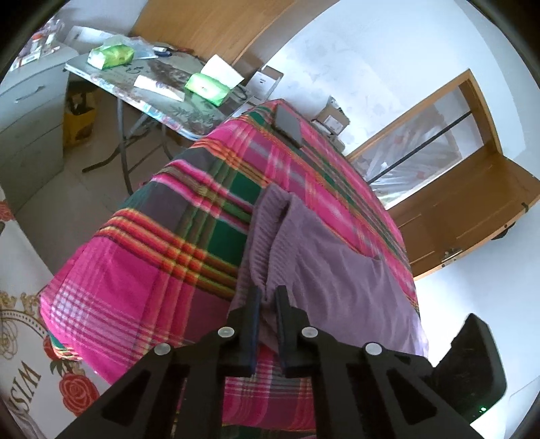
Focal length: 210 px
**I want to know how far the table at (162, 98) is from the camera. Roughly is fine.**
about 40 centimetres

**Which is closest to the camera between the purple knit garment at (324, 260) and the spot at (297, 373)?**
the spot at (297, 373)

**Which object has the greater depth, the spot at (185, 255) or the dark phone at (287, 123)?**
the dark phone at (287, 123)

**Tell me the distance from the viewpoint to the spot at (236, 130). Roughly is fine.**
about 28 centimetres

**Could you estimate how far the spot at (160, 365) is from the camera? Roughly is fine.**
about 6 centimetres

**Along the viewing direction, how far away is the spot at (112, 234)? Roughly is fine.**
about 12 centimetres

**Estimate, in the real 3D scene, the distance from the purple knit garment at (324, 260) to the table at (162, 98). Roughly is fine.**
about 54 centimetres

